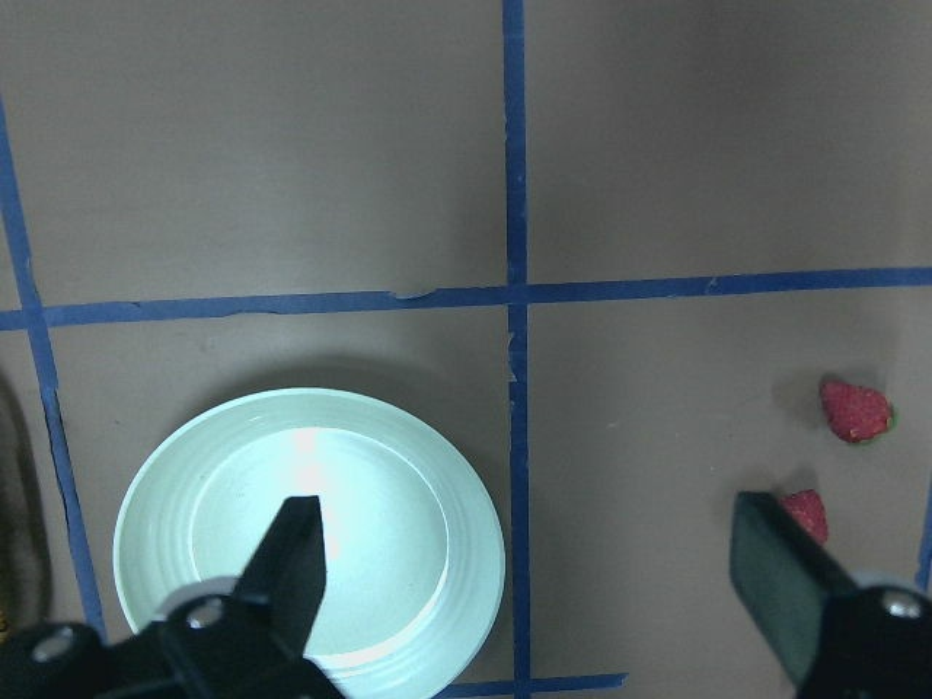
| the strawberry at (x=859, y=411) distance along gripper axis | 18.6 centimeters |
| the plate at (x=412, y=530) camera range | 36.6 centimeters |
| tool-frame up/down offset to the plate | Down 10.1 centimeters |
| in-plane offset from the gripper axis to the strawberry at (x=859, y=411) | Right 17.8 centimeters; down 3.1 centimeters |
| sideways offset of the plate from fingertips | Left 5.0 centimeters |
